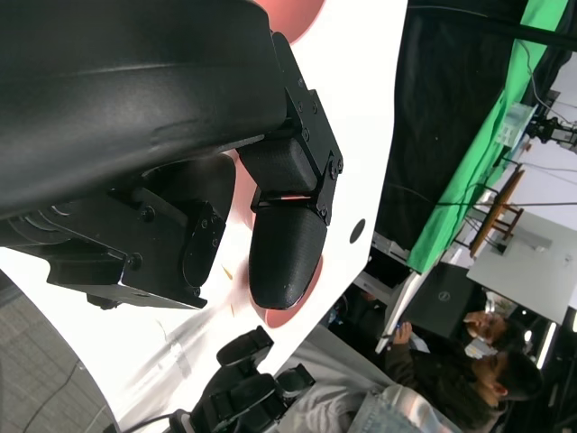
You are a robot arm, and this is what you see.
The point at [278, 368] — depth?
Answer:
about 0.750 meters
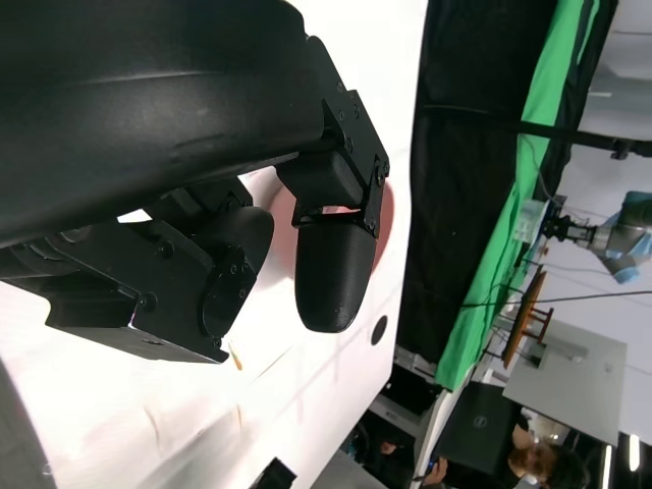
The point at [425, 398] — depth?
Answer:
about 1.492 meters
